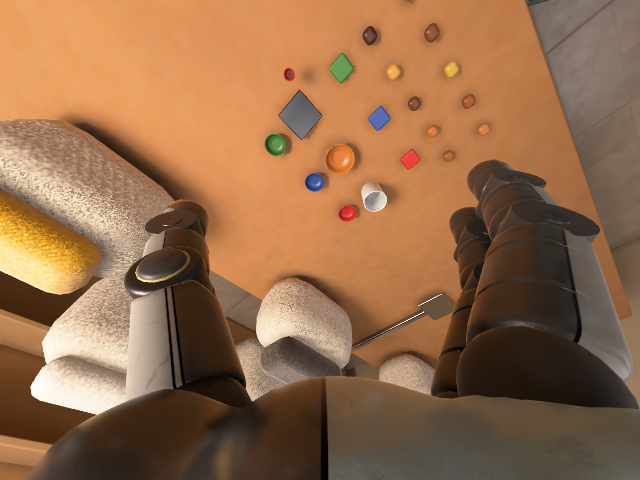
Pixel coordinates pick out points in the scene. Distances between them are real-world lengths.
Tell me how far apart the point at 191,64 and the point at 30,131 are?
1.432 feet

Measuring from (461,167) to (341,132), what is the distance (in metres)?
0.451

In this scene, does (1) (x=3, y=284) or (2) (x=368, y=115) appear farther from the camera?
(1) (x=3, y=284)

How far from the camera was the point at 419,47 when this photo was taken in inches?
25.75

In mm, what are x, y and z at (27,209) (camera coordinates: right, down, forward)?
(-666, -69, 541)

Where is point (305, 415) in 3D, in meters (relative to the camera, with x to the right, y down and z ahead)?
(-0.002, 0.021, 0.029)

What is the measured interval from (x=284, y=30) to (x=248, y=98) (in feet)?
0.652

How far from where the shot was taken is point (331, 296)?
4.093 feet

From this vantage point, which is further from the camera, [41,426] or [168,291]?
[41,426]

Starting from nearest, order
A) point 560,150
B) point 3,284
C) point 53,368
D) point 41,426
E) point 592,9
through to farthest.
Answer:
point 53,368 → point 560,150 → point 592,9 → point 41,426 → point 3,284

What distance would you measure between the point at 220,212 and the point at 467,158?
939 millimetres

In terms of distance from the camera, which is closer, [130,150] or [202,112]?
[202,112]

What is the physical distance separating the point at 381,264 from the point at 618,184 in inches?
81.16

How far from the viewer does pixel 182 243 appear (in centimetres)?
11.2

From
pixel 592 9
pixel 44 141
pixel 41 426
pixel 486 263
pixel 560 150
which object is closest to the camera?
pixel 486 263

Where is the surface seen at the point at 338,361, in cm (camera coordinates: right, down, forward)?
(7.9, 51.6, 100.9)

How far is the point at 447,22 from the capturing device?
62.4 cm

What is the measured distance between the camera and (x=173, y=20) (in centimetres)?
62.0

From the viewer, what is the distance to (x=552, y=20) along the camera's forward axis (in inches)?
47.91

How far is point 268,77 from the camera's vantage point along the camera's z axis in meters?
0.692

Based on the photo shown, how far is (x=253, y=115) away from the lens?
2.461ft

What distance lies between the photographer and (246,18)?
2.028 ft

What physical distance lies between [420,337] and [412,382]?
0.851ft
